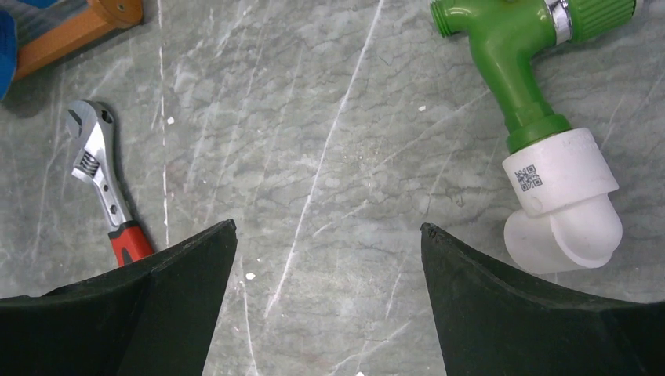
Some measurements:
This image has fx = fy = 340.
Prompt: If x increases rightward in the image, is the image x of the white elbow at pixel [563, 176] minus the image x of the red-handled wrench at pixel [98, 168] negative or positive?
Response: Positive.

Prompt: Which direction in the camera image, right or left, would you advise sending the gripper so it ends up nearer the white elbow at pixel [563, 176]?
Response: Right.

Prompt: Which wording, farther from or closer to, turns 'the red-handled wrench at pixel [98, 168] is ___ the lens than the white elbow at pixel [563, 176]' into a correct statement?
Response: Farther from.

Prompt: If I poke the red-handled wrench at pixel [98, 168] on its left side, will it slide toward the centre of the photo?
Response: Yes.

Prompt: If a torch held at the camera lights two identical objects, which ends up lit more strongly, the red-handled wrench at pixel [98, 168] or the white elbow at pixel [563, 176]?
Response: The white elbow.

